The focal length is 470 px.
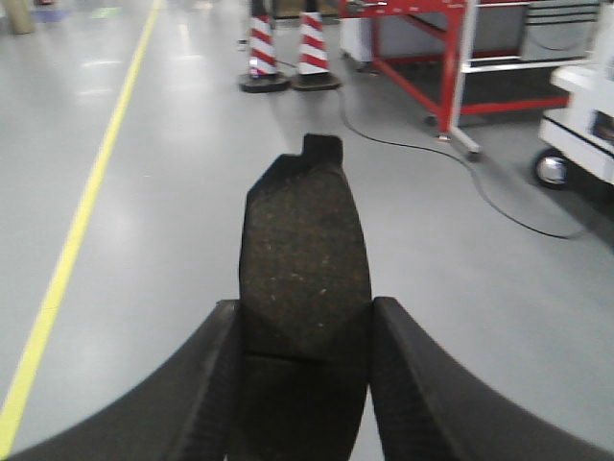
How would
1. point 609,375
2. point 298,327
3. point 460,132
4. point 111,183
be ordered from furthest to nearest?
point 460,132 > point 111,183 > point 609,375 > point 298,327

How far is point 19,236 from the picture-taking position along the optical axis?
1.92 meters

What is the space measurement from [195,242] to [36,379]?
717mm

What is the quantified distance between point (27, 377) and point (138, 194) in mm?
1012

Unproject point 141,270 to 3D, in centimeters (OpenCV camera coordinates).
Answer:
(-60.6, 19.9, 174.1)

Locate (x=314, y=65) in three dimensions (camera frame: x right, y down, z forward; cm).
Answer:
(5.1, -108.5, 342.7)

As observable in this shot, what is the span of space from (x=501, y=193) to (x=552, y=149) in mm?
299

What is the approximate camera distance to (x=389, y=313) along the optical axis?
0.12 meters

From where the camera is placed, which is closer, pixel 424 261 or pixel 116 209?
pixel 424 261

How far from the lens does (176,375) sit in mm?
88

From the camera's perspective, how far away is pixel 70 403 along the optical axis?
1282mm

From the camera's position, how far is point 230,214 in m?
2.05

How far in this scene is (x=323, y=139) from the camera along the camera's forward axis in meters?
0.14

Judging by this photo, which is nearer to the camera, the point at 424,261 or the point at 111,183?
the point at 424,261

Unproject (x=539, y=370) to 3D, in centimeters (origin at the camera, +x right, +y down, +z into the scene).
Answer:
(66.0, 43.8, 135.8)

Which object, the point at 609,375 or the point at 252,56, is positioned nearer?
the point at 609,375

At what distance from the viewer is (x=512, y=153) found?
246.8cm

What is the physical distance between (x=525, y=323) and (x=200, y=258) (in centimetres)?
113.9

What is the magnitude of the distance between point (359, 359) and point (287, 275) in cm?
2.9

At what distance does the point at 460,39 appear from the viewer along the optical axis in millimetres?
2374

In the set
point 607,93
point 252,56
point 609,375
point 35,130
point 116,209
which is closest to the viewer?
point 609,375

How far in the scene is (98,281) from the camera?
1.69 m

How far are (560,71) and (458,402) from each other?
7.349ft
